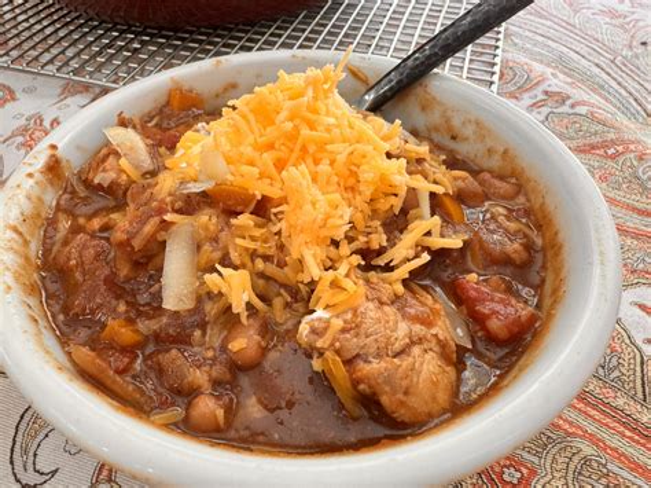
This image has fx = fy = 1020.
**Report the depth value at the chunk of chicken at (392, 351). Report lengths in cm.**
24.7 cm.

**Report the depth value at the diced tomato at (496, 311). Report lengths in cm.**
25.8 cm.

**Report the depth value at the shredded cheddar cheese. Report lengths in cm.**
25.0 cm.

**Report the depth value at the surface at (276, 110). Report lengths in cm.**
26.5 cm.

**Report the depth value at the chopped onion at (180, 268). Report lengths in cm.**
25.7 cm.

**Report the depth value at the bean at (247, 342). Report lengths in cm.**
24.7 cm.

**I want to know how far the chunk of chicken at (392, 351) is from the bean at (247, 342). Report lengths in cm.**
3.5 cm.

